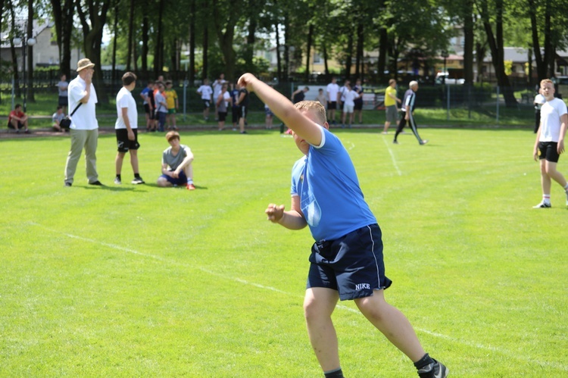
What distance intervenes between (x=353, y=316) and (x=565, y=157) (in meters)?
16.8

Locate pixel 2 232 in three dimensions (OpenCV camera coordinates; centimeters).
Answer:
(-375, 58, 1005)

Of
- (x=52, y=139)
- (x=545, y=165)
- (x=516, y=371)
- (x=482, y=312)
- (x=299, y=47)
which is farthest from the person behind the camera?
(x=299, y=47)

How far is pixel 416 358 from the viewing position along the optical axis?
4.57 m

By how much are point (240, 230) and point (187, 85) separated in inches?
1246

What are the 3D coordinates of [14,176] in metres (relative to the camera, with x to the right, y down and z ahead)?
(-5.61, -0.25, 15.70)

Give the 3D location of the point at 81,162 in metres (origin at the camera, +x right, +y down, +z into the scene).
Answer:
(-5.01, -0.66, 18.62)

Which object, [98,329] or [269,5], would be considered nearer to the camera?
[98,329]

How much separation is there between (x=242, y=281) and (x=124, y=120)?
719 centimetres

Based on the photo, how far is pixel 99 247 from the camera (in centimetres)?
928

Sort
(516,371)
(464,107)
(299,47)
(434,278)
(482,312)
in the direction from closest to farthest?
(516,371)
(482,312)
(434,278)
(464,107)
(299,47)

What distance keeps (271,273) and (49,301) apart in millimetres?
2408

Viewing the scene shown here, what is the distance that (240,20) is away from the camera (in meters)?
45.8

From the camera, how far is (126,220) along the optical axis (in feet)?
36.4

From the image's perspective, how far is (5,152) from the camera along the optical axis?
21172mm

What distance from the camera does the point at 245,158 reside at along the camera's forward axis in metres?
20.2

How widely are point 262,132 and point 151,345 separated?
1007 inches

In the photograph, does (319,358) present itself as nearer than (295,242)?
Yes

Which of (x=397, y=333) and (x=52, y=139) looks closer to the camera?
(x=397, y=333)

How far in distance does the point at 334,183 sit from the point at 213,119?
3305cm

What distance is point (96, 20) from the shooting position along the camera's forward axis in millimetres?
40594

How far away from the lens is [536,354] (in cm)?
565

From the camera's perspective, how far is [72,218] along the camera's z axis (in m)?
11.2
